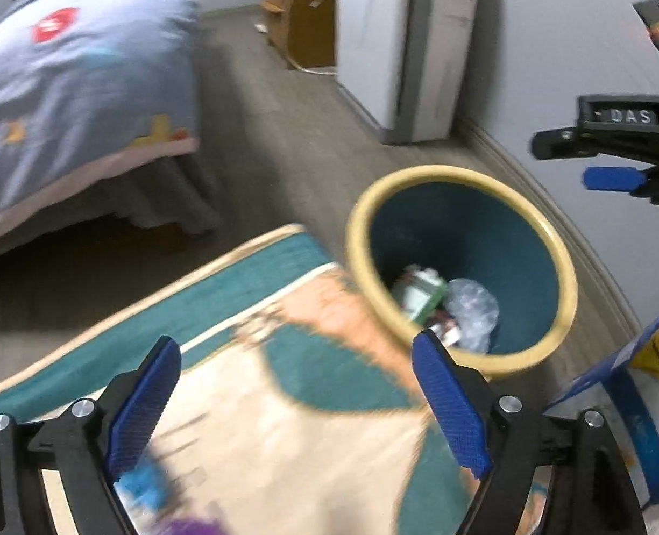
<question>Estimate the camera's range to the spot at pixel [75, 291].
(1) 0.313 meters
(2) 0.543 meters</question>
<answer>(2) 0.543 meters</answer>
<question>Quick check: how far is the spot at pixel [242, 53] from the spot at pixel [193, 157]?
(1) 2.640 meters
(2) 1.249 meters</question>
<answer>(2) 1.249 meters</answer>
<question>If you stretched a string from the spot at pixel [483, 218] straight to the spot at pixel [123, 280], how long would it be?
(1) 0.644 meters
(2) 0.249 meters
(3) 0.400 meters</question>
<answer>(1) 0.644 meters</answer>
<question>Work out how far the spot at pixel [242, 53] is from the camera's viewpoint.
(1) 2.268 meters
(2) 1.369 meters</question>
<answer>(2) 1.369 meters</answer>
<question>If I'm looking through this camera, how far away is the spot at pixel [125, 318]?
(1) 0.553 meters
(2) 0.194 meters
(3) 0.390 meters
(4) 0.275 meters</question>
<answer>(4) 0.275 meters</answer>
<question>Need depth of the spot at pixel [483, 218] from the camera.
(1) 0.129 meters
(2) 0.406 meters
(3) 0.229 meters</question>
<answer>(2) 0.406 meters</answer>
